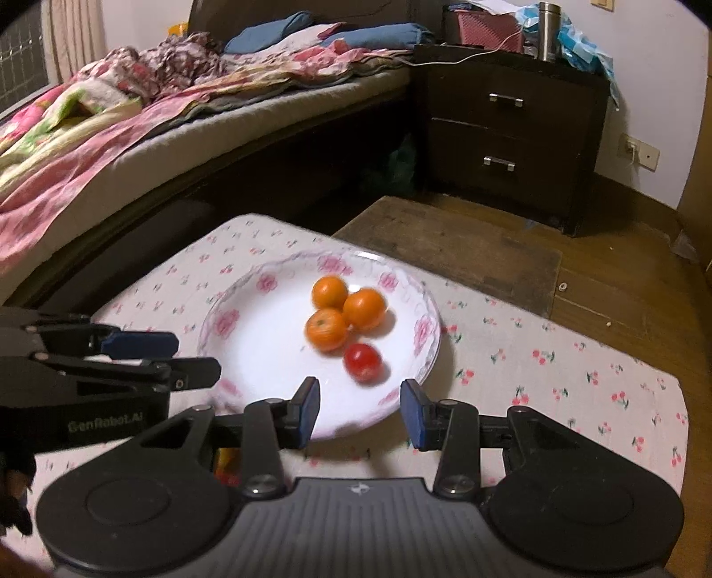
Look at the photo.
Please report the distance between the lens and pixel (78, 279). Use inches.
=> Maybe 11.5 inches.
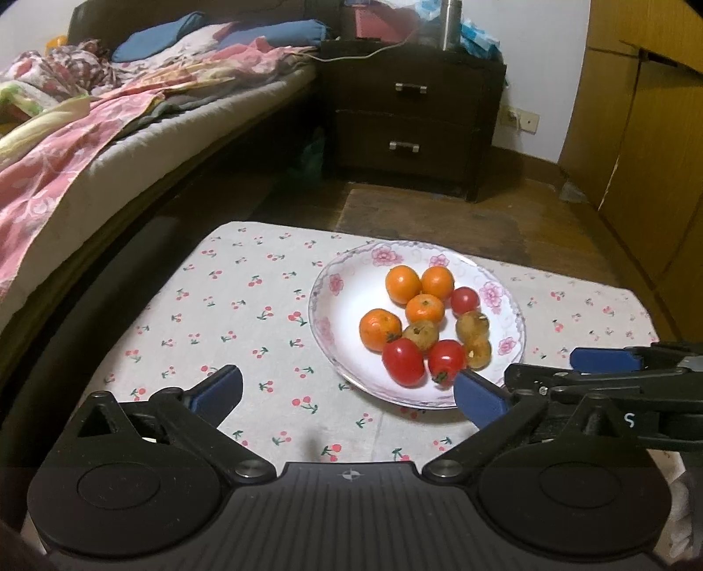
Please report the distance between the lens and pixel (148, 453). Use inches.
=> Maybe 2.2 inches.
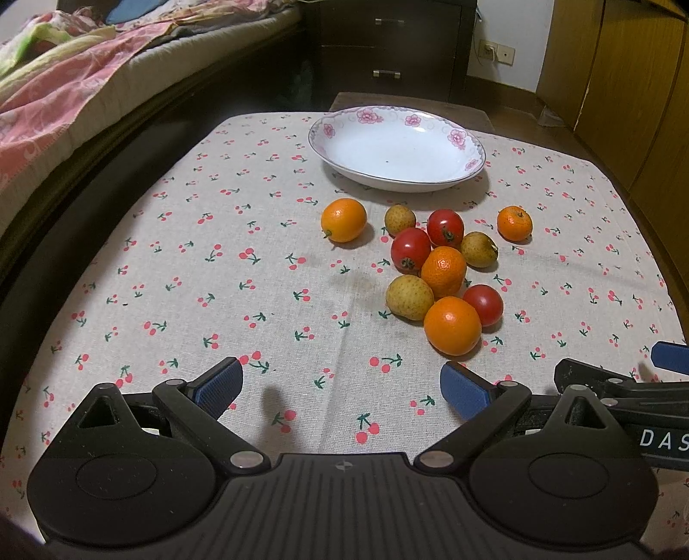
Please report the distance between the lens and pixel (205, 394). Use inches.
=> Maybe 4.1 inches.
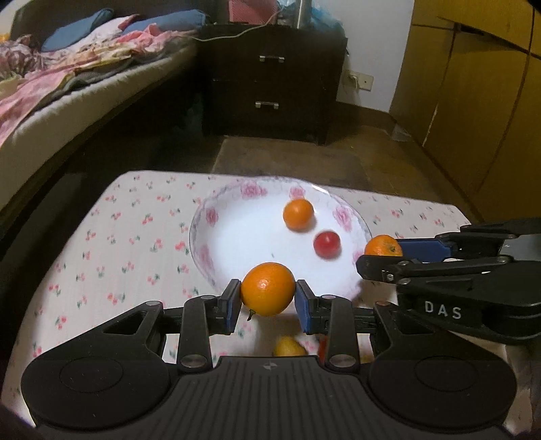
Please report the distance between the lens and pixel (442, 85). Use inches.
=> Maybe 30.2 inches.
